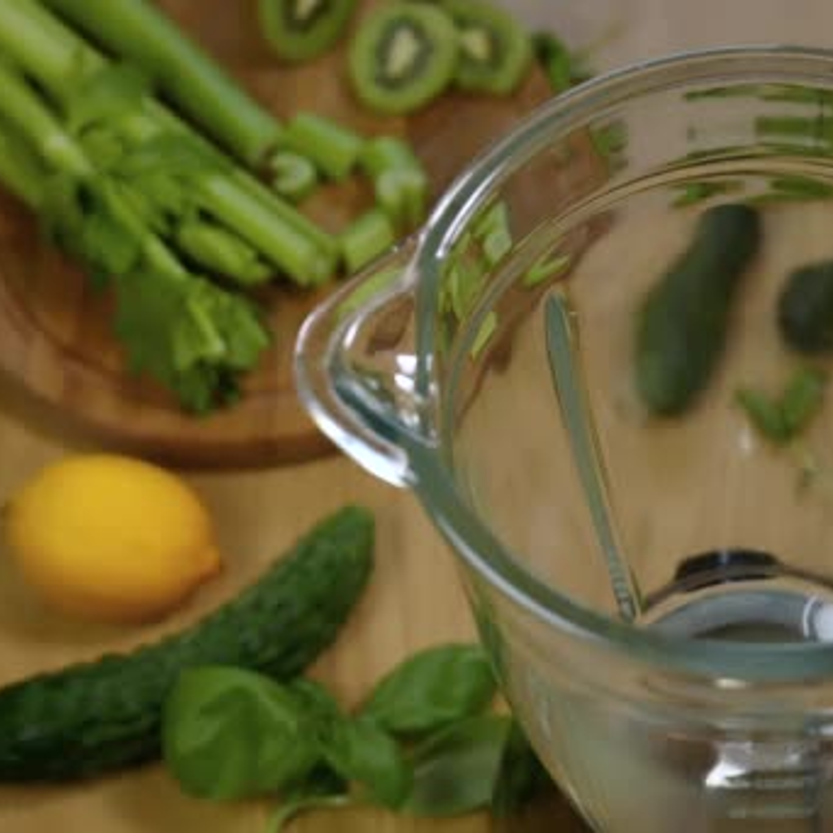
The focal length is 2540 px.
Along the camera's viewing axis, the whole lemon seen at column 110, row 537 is 0.83 m out.
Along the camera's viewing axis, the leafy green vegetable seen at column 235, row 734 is 0.79 m out.
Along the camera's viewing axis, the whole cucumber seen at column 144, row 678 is 0.82 m out.
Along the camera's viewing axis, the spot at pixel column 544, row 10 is 1.00 m out.
